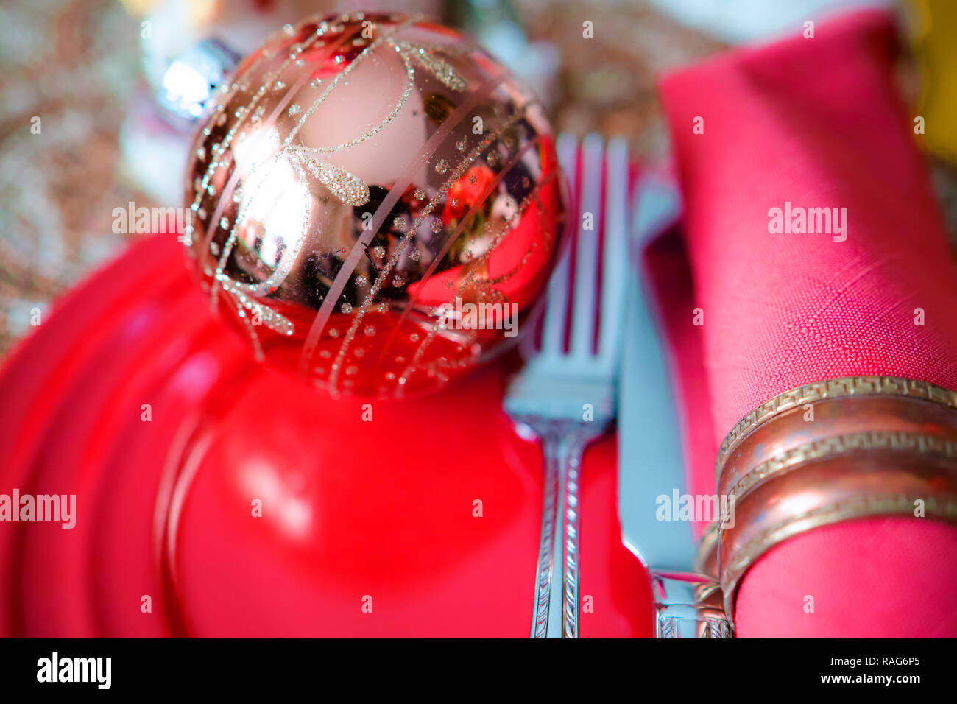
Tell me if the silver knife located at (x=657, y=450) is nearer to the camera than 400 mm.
Yes
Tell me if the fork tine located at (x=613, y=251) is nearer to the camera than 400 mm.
Yes
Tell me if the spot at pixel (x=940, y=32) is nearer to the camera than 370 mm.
Yes
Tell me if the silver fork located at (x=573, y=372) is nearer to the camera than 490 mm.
Yes
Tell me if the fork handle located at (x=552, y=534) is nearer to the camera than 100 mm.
No
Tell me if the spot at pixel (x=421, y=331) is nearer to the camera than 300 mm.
Yes
